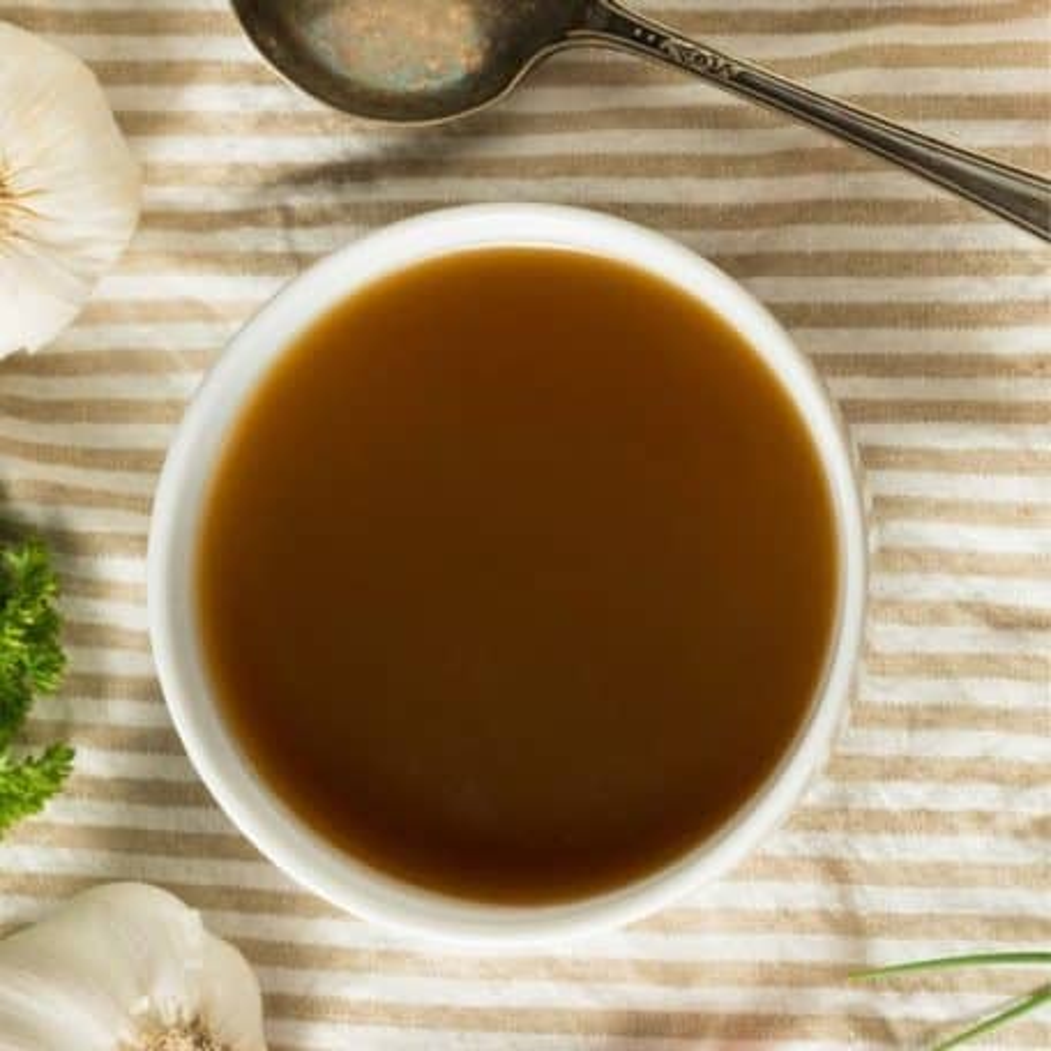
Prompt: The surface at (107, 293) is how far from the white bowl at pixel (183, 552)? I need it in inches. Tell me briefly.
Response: Just about 2.2 inches.

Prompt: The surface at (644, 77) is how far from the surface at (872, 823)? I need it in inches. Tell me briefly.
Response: Just about 5.1 inches.

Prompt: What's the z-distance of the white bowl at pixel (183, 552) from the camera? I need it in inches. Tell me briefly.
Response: About 18.9 inches from the camera.

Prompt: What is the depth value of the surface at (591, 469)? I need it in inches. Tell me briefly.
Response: I'd say 18.8 inches.

